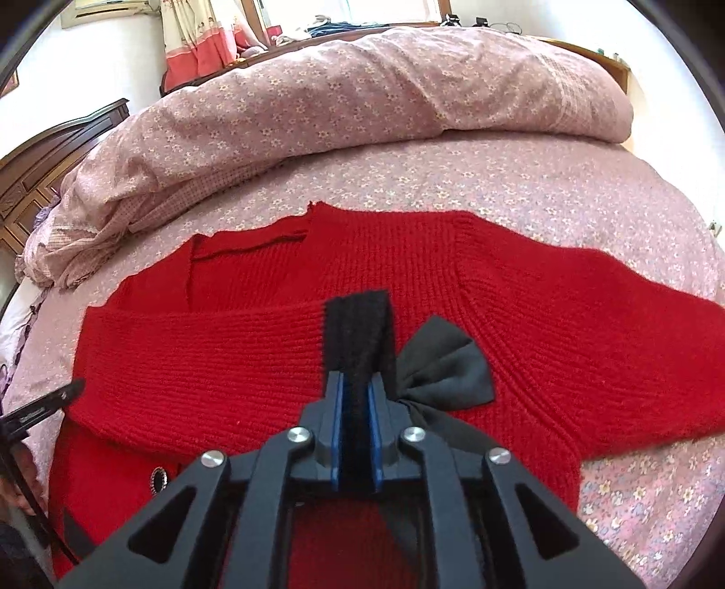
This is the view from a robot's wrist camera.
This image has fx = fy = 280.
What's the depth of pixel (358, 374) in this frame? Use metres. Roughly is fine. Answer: 0.12
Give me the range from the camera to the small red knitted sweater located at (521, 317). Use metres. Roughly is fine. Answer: 0.13
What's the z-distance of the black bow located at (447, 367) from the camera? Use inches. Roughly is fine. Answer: 5
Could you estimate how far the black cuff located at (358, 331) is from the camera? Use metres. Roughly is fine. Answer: 0.14
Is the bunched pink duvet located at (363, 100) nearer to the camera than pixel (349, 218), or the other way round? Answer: pixel (349, 218)
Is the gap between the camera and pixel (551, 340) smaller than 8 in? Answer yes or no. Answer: Yes
